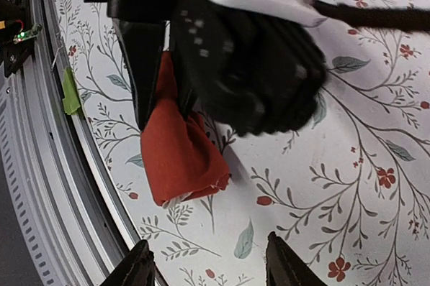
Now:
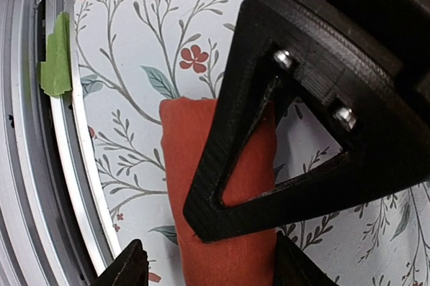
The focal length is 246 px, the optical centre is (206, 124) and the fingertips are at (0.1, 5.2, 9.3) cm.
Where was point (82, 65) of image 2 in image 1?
[79, 88]
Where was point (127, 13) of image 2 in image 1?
[95, 53]
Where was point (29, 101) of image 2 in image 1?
[60, 122]
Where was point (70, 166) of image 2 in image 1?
[87, 148]
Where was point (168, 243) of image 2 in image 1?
[137, 168]
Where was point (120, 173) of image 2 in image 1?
[106, 135]
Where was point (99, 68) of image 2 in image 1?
[88, 86]
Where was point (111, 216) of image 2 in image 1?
[106, 162]
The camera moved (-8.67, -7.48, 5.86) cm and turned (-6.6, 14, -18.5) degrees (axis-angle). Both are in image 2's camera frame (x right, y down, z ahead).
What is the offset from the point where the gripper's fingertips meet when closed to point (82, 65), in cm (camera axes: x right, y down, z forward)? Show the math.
Match in image 1: (79, 88)
Lens distortion: too large to triangulate
Estimated depth ~ 12.7 cm
Right of the camera ~ -7.2 cm
Down from the camera ~ -3.5 cm
Offset = (right, down, depth) - fingertips = (-7.2, -3.5, 12.7) - (0.1, 5.2, 9.3) = (-7.3, -8.7, 3.4) cm
Between the fingers? no
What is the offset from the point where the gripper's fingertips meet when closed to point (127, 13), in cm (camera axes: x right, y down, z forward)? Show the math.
Match in image 1: (95, 53)
Lens distortion: too large to triangulate
Estimated depth ~ 13.0 cm
Right of the camera ~ -4.7 cm
Down from the camera ~ -6.6 cm
Offset = (right, down, depth) - fingertips = (-4.7, -6.6, 13.0) - (0.1, 5.2, 9.3) = (-4.8, -11.8, 3.7) cm
Between the fingers? no
